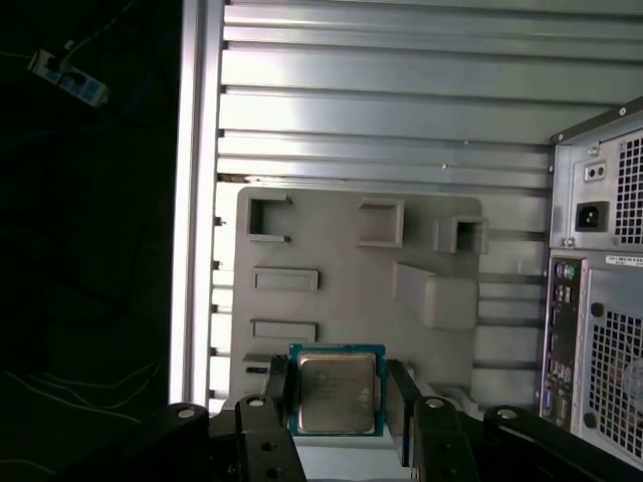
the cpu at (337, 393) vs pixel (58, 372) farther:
pixel (58, 372)
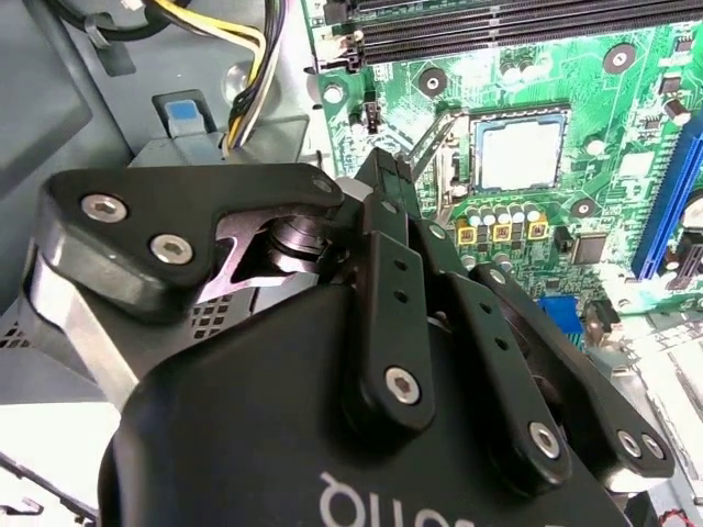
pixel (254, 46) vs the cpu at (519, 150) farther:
the cpu at (519, 150)
